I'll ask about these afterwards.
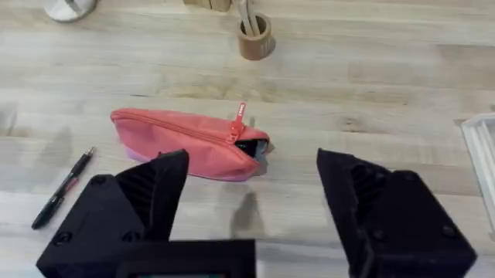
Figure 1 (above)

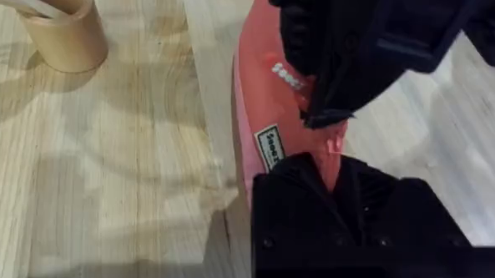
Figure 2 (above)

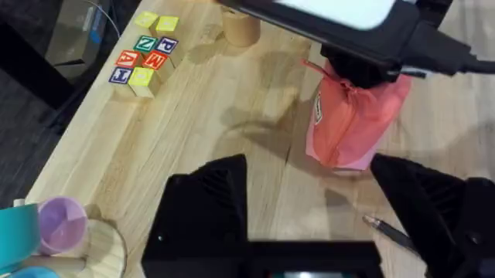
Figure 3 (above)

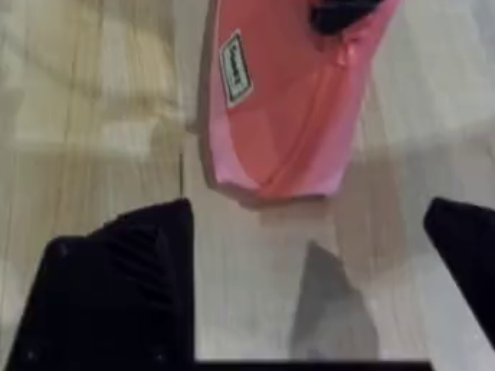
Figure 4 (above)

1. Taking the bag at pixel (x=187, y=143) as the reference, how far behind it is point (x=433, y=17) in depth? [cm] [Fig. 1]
About 14.3 cm.
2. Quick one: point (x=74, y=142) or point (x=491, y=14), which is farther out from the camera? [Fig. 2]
That would be point (x=491, y=14).
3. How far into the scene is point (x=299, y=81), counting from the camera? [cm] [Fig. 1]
Close to 49.6 cm.
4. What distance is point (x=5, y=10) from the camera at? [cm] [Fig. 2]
Roughly 30.3 cm.
